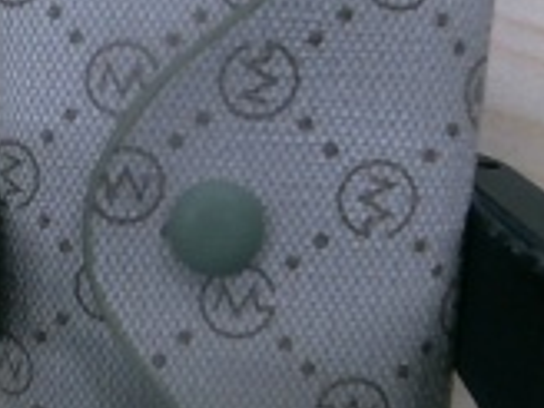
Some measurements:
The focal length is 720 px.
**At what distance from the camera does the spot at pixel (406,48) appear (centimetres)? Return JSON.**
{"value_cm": 7.7}

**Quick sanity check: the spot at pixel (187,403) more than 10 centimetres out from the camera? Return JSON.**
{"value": false}

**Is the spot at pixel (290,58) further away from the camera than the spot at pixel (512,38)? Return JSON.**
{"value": false}

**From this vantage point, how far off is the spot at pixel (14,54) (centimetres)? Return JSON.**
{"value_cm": 7.5}

